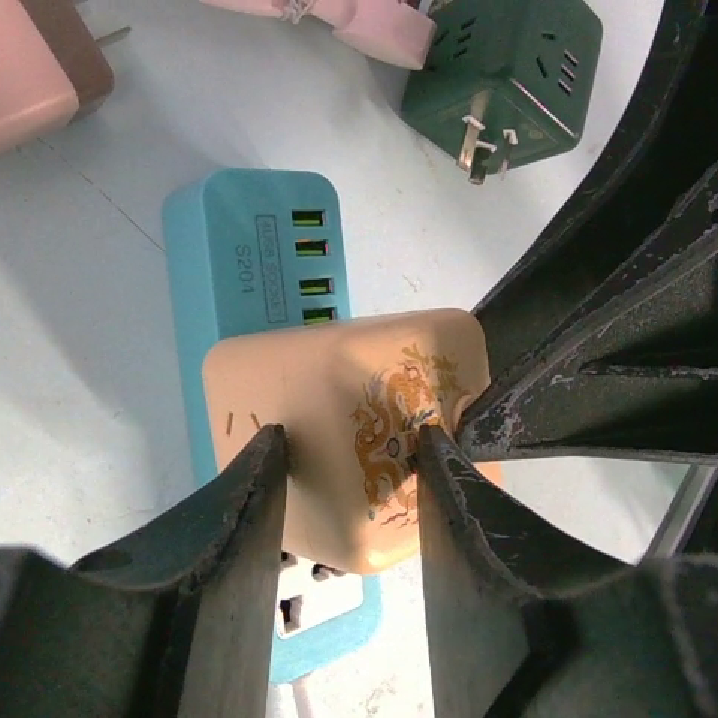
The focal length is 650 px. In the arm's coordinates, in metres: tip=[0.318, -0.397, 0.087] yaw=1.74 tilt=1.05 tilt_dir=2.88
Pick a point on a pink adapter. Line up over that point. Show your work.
Pink adapter: at (386, 29)
Going straight down, the gripper lands at: (351, 436)
Offset right in the picture ≈ 0.051 m
Offset up in the picture ≈ 0.135 m
Picture right, in the arm's axes = (cos(yaw), sin(yaw)) = (cos(1.74), sin(1.74)) = (-0.168, 0.986)
Picture up, in the arm's axes = (-sin(yaw), cos(yaw)) = (-0.986, -0.168)
Move = offset right * picture right + offset up * picture up = 0.051 * (-0.168, 0.986) + 0.135 * (-0.986, -0.168) = (-0.142, 0.028) m
Goal = tip + move = (0.318, -0.397) + (-0.142, 0.028) = (0.176, -0.369) m
Distance to move = sqrt((-0.142)^2 + 0.028^2) = 0.145 m
Lined up before the move (within 0.02 m)? 0.145 >= 0.02, so no
